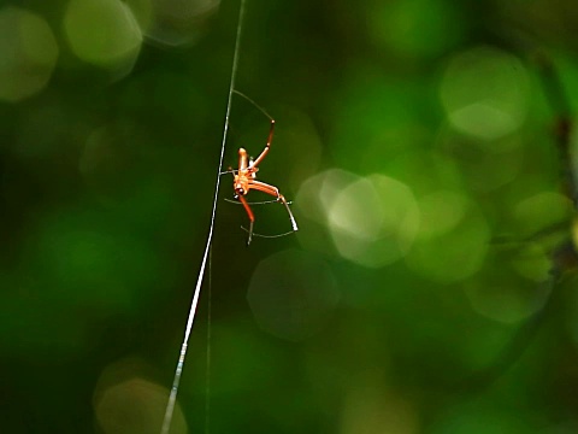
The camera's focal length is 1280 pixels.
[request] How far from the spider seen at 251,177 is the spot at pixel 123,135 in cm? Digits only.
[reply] 2.7
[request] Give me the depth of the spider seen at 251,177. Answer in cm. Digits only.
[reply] 15.9
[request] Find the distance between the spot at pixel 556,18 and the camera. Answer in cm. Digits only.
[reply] 17.6
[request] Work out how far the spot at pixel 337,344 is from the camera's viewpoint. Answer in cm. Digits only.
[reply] 18.2
